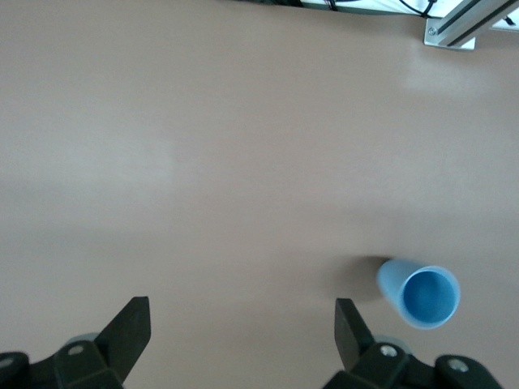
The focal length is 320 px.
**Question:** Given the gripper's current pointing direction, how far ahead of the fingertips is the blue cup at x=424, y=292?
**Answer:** Looks like 0.27 metres.

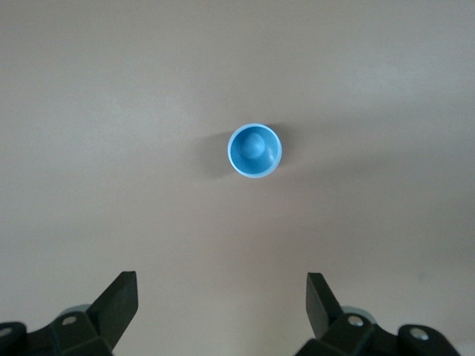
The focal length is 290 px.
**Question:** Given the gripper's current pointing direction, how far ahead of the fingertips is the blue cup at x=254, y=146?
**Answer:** Looks like 0.35 metres.

